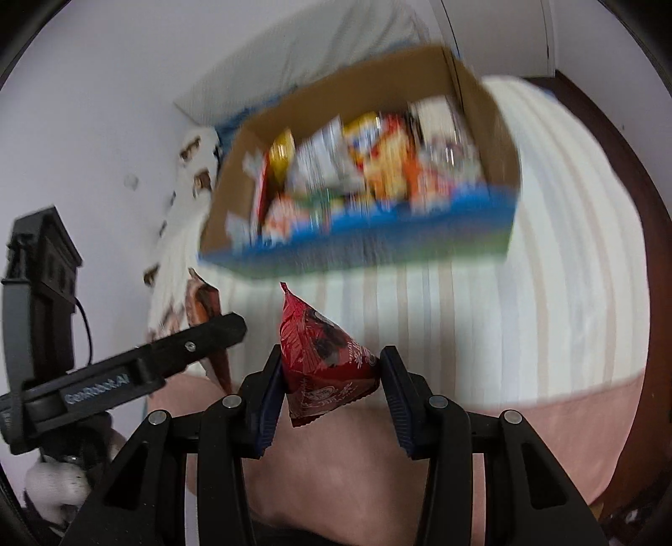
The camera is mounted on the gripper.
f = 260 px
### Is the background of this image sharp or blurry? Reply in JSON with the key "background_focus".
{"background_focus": "blurry"}

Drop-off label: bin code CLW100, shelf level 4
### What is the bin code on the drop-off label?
The bin code is CLW100.

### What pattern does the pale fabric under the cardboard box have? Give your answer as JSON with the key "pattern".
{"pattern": "striped"}

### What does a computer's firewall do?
Filters network traffic

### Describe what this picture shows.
A black gripper holds a red triangular packet in front of an open cardboard box full of colourful snack packets.

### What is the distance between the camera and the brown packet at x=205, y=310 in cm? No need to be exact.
14

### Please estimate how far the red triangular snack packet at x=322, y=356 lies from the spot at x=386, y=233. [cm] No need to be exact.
12

